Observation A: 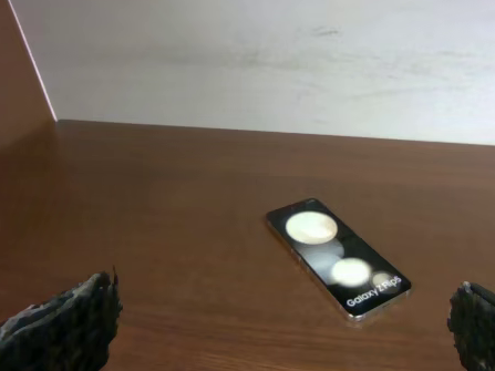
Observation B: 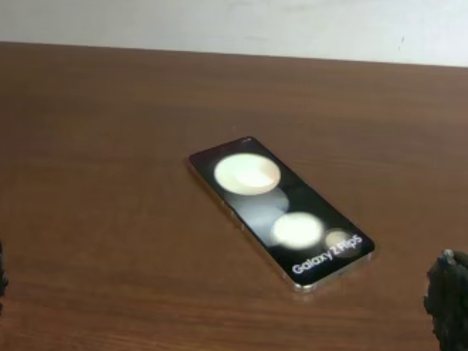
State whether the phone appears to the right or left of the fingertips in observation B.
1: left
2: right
2
